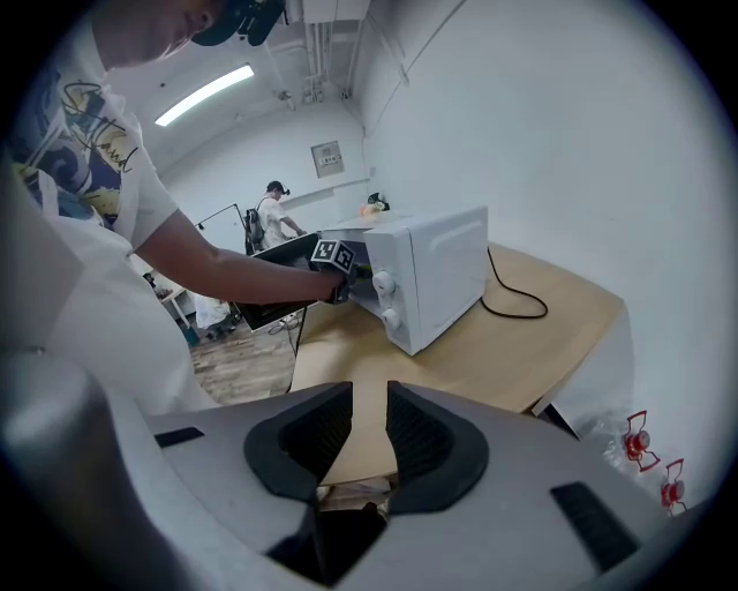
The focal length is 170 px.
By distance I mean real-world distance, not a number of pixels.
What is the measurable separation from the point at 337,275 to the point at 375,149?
2700mm

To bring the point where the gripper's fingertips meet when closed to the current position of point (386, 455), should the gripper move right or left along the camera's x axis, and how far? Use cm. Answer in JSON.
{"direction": "right", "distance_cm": 3.3}

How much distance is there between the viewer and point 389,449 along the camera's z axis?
0.21 meters

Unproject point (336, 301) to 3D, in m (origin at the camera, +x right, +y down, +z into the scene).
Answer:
(-0.090, 0.017, 0.462)

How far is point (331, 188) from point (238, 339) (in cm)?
268.2

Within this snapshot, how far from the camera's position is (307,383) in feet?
1.14

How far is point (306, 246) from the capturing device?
1.826 feet

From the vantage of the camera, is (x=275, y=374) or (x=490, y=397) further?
(x=275, y=374)

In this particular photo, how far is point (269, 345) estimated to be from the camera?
65.42 inches

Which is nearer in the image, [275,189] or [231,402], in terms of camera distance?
[231,402]

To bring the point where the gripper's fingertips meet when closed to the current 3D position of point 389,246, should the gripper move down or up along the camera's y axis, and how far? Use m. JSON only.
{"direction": "up", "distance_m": 0.124}

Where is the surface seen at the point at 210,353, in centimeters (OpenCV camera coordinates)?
(-202.5, 74.3, 170.1)

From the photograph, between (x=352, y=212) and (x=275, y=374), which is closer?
(x=275, y=374)

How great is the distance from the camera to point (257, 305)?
551mm

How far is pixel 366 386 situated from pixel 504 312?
396 mm

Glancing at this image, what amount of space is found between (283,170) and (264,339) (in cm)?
258.1

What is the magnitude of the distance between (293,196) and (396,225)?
3.01 m

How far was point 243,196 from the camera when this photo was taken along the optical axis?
227.0cm

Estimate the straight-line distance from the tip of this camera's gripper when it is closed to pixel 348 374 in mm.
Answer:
272

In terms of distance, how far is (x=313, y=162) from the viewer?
2.36 metres

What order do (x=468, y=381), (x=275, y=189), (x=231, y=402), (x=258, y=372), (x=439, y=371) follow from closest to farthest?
(x=468, y=381), (x=439, y=371), (x=231, y=402), (x=258, y=372), (x=275, y=189)

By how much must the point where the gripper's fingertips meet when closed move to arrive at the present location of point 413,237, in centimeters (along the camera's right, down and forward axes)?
(6.9, -13.6, 13.0)

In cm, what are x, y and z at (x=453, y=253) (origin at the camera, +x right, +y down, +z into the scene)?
(15.6, -7.8, 29.9)

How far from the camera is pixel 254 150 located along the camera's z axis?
2.01 meters

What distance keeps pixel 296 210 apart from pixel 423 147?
88.36 inches

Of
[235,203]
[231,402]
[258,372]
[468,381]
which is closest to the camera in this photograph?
[468,381]

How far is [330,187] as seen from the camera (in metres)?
2.62
